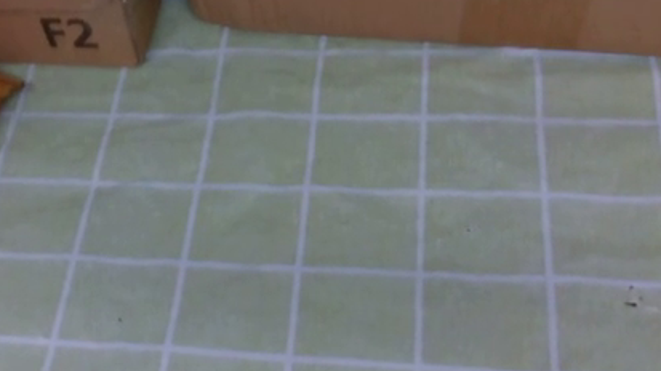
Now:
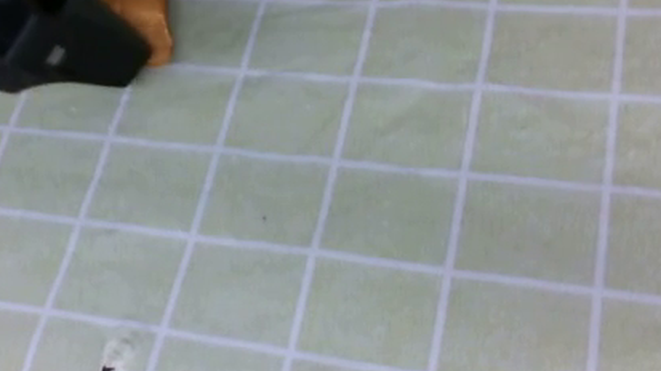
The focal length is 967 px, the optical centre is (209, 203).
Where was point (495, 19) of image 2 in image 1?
[317, 128]
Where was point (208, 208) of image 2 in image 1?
[67, 314]
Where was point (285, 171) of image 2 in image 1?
[138, 275]
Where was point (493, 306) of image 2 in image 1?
out of view
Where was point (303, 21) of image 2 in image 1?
[148, 135]
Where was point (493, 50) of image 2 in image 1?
[317, 155]
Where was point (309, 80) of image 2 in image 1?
[156, 189]
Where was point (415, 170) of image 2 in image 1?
[255, 267]
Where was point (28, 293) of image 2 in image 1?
out of view
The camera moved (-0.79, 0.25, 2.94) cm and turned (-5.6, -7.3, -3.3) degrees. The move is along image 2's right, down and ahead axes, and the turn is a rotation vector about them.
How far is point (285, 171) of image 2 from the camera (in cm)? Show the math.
Match in image 1: (138, 275)
Lens distortion: small
Without the rotation = (138, 275) rotated by (5.6, 7.3, 3.3) degrees = (260, 180)
Disparity in x = 260 - 285 = -25 px
Pixels from centre = 260 - 209 = 51 px
Depth = (focal length * move right - pixels from centre * move ahead) / disparity = (967 * (-0.79) - 51 * 2.94) / (-25) = (-763.93 - 149.94) / (-25) = -913.87 / (-25) = 36.6 cm
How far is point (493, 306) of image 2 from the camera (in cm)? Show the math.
Match in image 1: out of view, so can't triangulate
Depth by eye ≈ 32.8 cm
